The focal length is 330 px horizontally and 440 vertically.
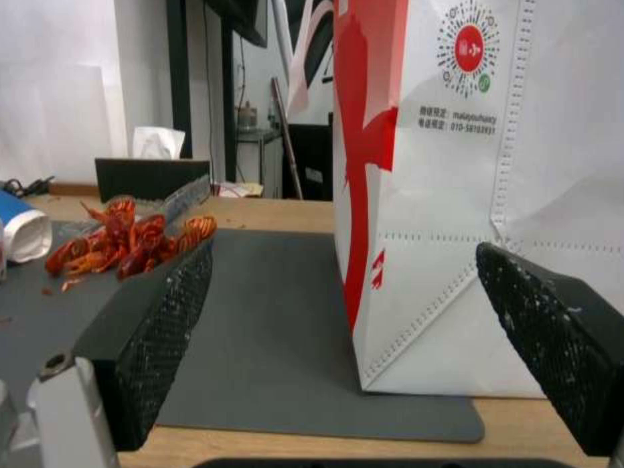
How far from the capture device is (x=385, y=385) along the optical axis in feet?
0.843

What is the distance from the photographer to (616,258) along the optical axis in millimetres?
230

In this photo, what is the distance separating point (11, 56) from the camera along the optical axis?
0.818m

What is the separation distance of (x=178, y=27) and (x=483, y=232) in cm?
94.6

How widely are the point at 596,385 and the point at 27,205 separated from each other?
0.624 metres

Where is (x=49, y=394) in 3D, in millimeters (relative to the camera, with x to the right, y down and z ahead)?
(-52, 24, 65)

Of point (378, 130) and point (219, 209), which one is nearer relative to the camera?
point (378, 130)

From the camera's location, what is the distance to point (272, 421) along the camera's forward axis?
24.0 centimetres

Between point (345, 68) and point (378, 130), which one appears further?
point (345, 68)

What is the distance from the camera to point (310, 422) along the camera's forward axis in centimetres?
24.0

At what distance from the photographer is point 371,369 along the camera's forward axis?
0.833 ft

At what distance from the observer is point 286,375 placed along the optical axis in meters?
0.282

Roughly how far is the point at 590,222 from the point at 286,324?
0.269m

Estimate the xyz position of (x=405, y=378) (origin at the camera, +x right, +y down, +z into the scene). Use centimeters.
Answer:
(7.4, 8.6, 25.5)

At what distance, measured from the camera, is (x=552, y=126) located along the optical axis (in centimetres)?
22.0

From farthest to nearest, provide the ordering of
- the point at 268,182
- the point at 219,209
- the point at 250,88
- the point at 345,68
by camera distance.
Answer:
the point at 250,88 → the point at 268,182 → the point at 219,209 → the point at 345,68

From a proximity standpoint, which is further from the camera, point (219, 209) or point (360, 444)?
point (219, 209)

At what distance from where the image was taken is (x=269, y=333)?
13.28 inches

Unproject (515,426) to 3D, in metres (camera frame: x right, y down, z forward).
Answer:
(0.150, 0.106, 0.235)

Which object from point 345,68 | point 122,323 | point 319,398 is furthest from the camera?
point 345,68

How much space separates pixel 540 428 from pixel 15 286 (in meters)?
0.563

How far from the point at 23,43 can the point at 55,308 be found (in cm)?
74.7

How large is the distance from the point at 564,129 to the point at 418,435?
0.618 ft
